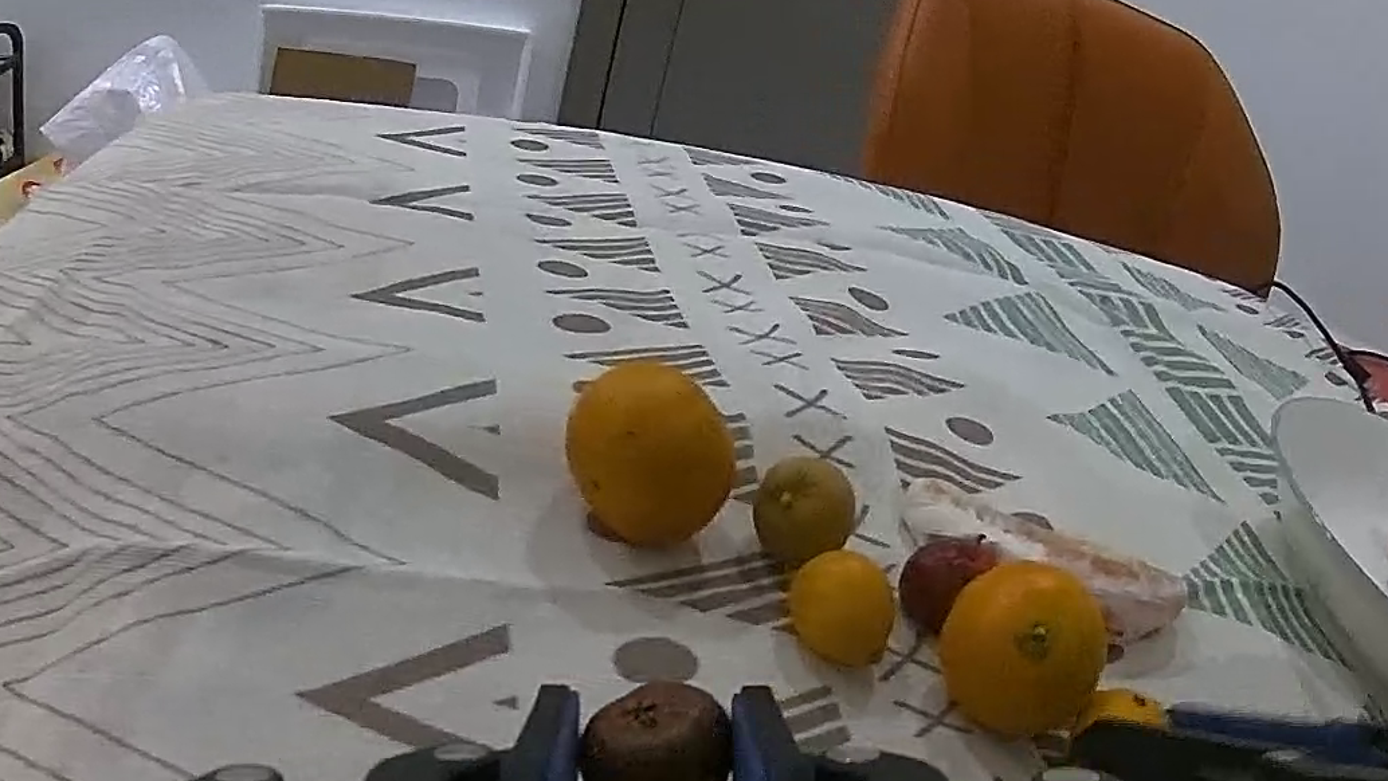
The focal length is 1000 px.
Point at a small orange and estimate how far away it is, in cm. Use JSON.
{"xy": [838, 592], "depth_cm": 21.4}
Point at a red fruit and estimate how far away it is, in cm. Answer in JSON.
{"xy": [941, 568], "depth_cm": 23.1}
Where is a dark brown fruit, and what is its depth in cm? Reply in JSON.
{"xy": [658, 742], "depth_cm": 12.8}
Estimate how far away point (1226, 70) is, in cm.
120.9
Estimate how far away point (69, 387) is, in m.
0.229
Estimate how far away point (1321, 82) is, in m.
1.025
